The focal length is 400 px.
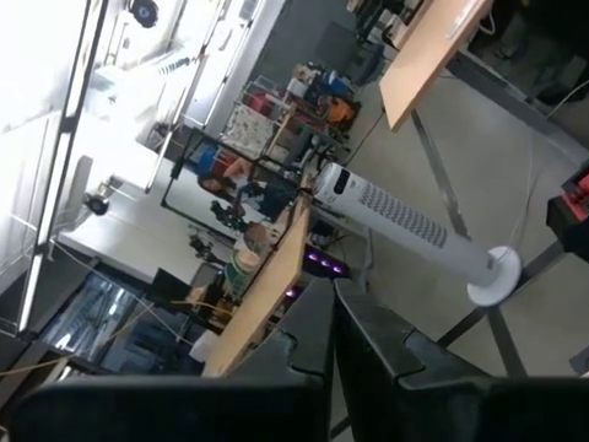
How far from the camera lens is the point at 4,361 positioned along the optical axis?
136.31 inches

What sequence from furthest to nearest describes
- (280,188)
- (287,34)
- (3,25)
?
(287,34)
(280,188)
(3,25)

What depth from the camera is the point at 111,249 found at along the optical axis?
3938 mm

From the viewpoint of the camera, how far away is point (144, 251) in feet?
13.134

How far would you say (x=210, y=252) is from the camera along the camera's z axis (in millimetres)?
3662

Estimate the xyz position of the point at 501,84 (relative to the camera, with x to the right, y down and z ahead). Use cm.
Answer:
(101.5, -67.2, 194.1)

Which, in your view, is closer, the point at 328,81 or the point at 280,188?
the point at 280,188

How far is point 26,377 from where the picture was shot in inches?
136.37

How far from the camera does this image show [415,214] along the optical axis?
1.646 m

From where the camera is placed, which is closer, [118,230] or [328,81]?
[118,230]

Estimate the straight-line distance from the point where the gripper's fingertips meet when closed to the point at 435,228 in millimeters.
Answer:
1651

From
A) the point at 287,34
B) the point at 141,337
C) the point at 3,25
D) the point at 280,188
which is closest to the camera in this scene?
the point at 3,25

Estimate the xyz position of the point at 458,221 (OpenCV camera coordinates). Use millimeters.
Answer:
(934, 4, 2260)

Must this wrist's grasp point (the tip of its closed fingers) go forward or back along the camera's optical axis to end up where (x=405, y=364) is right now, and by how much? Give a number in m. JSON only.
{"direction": "back", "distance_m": 0.048}

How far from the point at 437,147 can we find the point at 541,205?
4.374 ft

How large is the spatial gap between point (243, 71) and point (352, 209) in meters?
3.548

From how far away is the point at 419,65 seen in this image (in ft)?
5.336

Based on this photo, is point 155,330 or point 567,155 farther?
point 155,330

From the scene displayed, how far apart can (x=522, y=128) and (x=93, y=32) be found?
2.511 meters

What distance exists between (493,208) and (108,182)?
3759mm

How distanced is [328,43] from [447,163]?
2.412 metres

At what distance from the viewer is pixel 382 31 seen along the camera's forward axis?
8.216ft

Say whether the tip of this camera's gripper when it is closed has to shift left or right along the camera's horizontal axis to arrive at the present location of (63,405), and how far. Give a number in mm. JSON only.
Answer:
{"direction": "left", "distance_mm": 31}

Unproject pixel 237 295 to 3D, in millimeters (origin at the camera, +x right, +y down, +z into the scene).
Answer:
(-475, 617, 3306)

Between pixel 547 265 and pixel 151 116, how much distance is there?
407.2cm

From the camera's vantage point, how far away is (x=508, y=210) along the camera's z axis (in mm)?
1911

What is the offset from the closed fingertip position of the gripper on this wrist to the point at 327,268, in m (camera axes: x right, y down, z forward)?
(0.248, 0.358, 3.077)
